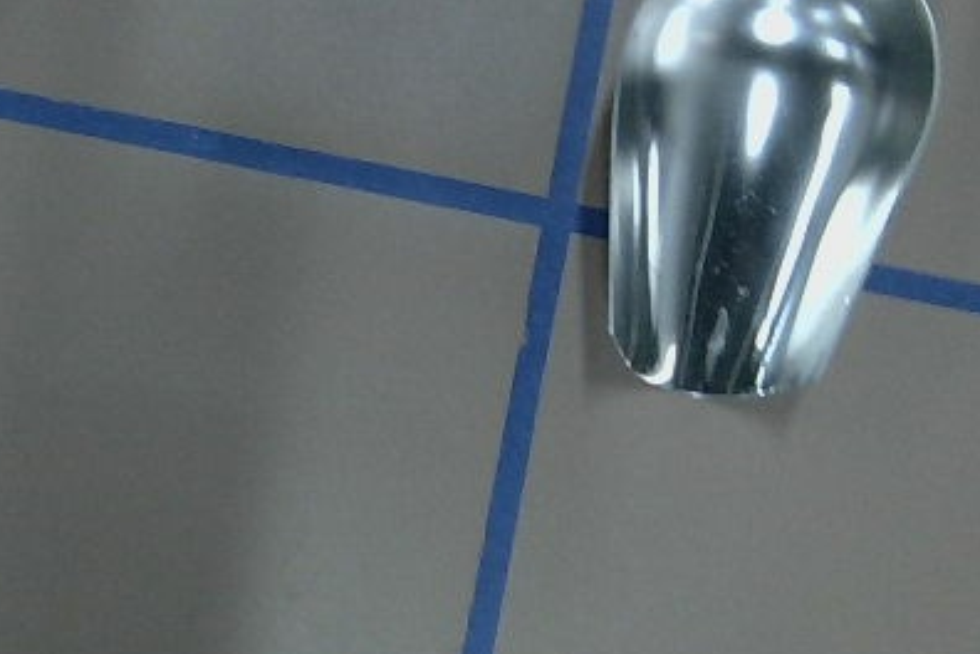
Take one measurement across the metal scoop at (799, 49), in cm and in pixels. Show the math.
Physical span ≈ 8.9 cm
Edge pixels: (637, 19), (934, 75)
Span in pixels = √((934 − 637)² + (75 − 19)²) = 302 px
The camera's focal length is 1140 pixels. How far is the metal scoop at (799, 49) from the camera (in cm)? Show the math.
Depth = focal length × physical span ÷ span in pixels = 1140 × 8.9 ÷ 302 = 33.6 cm
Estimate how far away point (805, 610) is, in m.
0.378
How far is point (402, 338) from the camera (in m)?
0.378
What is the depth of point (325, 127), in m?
0.381
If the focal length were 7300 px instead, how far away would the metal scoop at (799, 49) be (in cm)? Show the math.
Depth = focal length × physical span ÷ span in pixels = 7300 × 8.9 ÷ 302 = 215.1 cm
